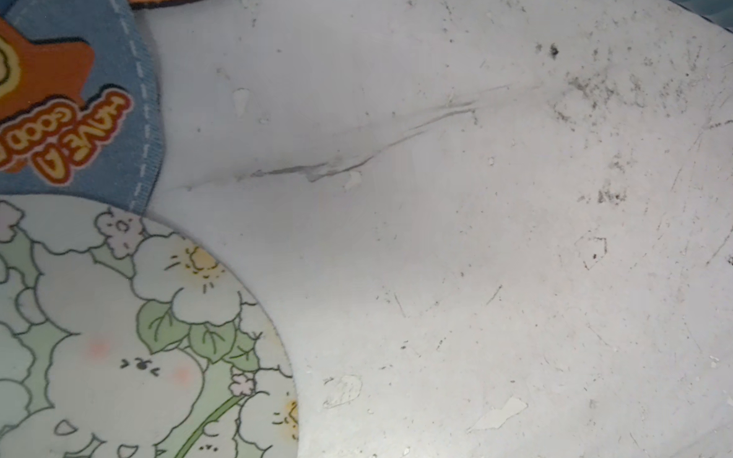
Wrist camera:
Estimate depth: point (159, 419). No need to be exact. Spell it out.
Eighteen centimetres.
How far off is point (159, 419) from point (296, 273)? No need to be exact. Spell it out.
Eight centimetres.
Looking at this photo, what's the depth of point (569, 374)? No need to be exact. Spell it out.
Twenty-three centimetres.
